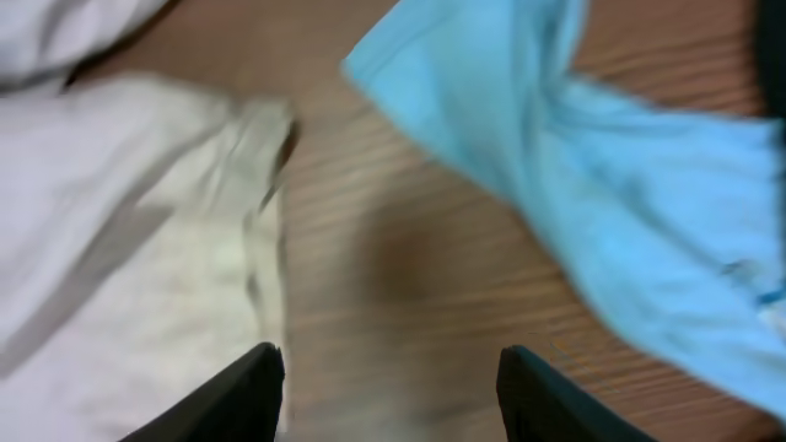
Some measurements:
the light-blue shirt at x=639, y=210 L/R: right
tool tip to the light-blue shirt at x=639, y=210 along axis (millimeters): 141
